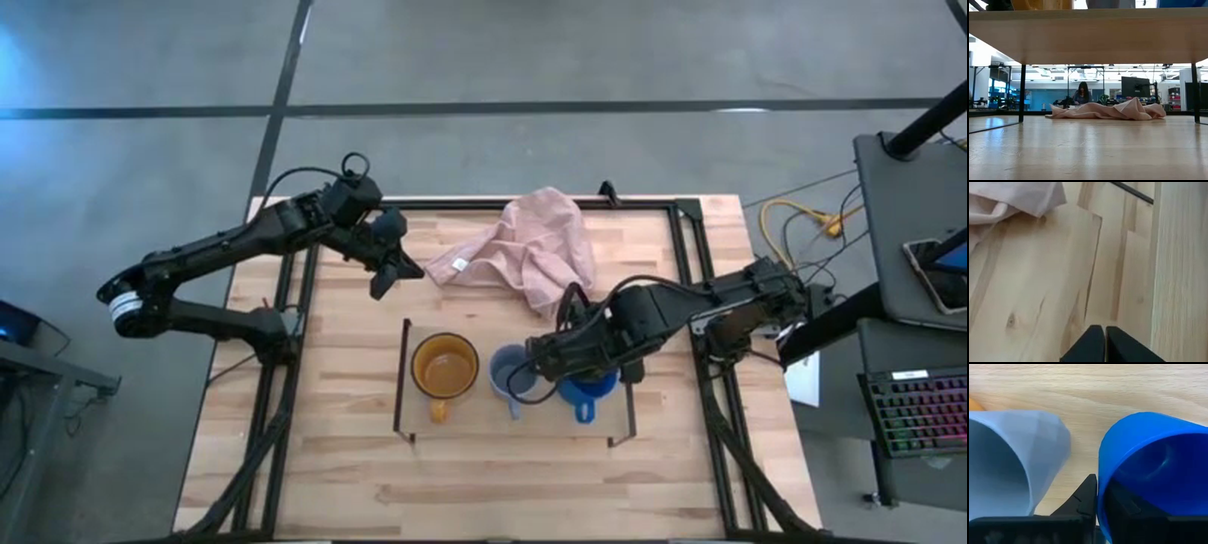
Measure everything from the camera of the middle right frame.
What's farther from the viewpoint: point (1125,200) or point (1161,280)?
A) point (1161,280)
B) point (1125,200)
B
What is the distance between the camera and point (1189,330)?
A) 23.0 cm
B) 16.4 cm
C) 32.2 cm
A
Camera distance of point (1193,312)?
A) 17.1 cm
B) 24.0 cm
B
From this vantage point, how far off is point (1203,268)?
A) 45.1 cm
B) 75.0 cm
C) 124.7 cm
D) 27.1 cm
D
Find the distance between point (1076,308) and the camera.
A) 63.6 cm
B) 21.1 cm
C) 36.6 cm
C
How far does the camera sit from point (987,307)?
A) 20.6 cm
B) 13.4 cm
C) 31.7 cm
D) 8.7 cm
C
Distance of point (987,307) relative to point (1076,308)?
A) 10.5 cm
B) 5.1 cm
A
